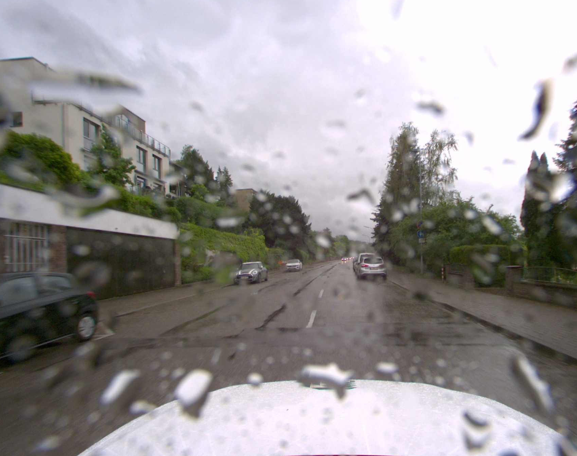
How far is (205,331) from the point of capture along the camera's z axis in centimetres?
688

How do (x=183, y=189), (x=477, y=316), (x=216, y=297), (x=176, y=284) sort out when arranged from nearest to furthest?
1. (x=477, y=316)
2. (x=216, y=297)
3. (x=176, y=284)
4. (x=183, y=189)

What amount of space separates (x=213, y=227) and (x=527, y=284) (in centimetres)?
2571

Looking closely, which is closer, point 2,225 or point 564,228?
point 2,225

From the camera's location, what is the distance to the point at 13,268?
1056 centimetres

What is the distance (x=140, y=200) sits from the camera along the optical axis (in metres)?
20.1

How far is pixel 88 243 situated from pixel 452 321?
13017 mm

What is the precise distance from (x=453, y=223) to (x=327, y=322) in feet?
51.1

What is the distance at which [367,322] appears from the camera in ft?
23.1

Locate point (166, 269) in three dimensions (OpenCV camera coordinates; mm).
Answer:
(-6580, 2341, 18721)

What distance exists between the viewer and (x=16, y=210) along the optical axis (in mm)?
10587

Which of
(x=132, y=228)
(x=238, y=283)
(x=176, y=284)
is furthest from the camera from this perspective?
(x=238, y=283)

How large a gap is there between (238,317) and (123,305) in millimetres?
6421

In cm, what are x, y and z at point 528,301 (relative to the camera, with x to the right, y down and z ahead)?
(678, 202, 846)

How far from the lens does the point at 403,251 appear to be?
29.0 m

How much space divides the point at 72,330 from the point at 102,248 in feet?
26.5

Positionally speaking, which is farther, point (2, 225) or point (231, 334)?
point (2, 225)

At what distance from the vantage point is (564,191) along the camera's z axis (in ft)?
47.7

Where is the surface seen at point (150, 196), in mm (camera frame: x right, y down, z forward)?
(-7286, -1588, 18842)

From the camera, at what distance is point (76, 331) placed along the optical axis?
6795 millimetres

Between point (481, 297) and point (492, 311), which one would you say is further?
point (481, 297)

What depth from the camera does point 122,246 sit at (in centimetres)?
1531

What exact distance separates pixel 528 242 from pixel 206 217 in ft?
78.1
